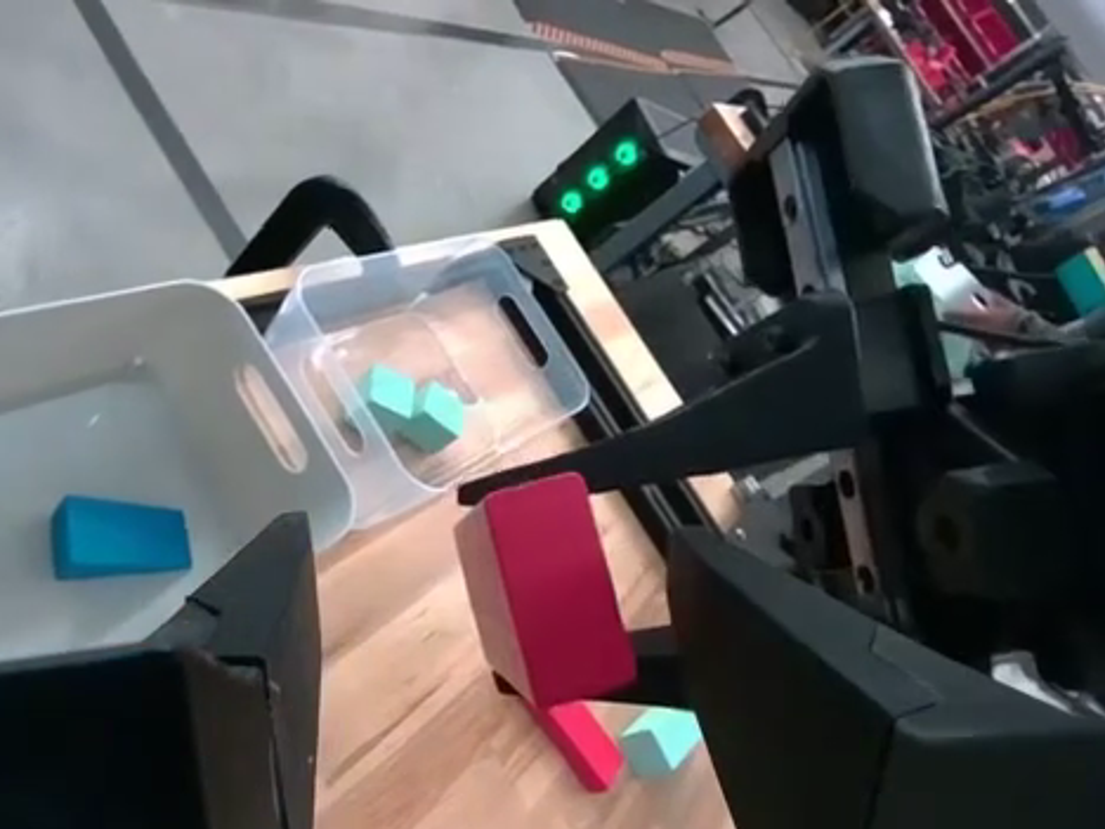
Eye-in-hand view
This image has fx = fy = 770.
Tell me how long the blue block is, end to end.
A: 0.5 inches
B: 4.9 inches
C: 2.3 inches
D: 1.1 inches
C
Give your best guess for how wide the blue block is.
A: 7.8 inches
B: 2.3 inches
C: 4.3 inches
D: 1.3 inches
D
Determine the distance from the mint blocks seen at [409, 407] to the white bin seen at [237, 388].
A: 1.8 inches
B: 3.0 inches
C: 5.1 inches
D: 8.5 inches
C
